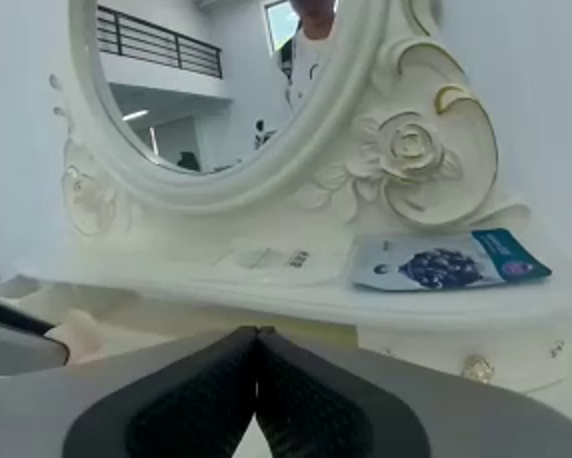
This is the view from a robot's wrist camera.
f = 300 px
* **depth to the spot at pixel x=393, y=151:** 27 centimeters.
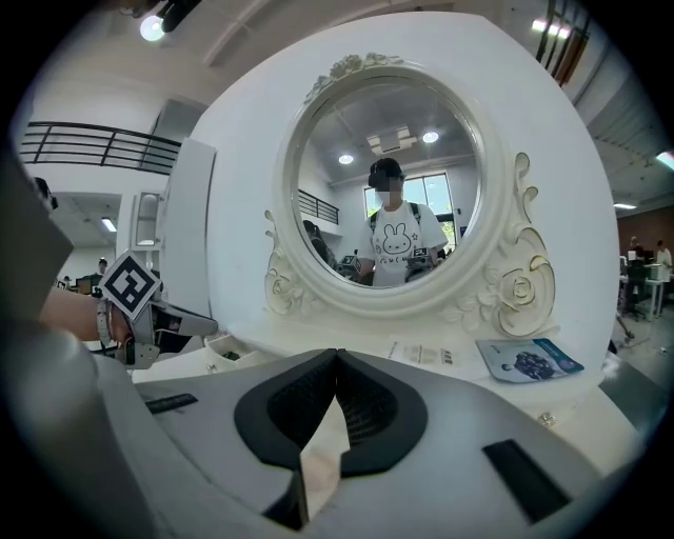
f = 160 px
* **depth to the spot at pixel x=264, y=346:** 28 centimeters.
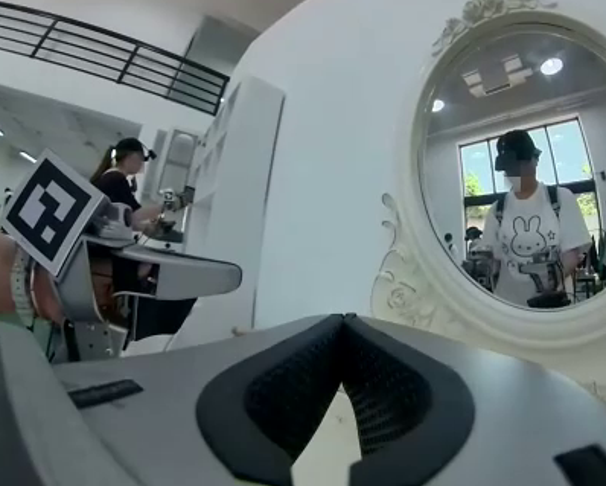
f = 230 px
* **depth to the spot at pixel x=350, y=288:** 60 centimeters.
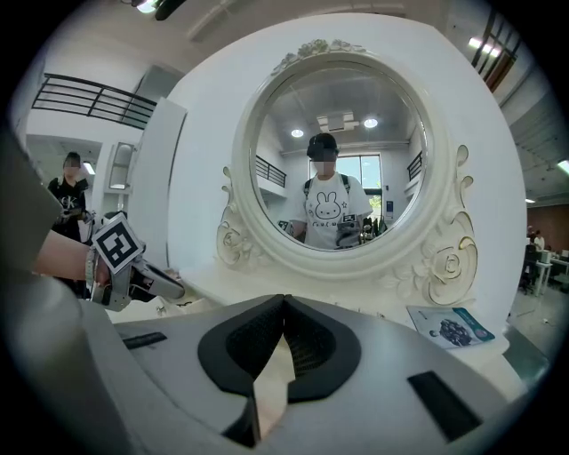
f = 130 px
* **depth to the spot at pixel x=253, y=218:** 33 centimeters.
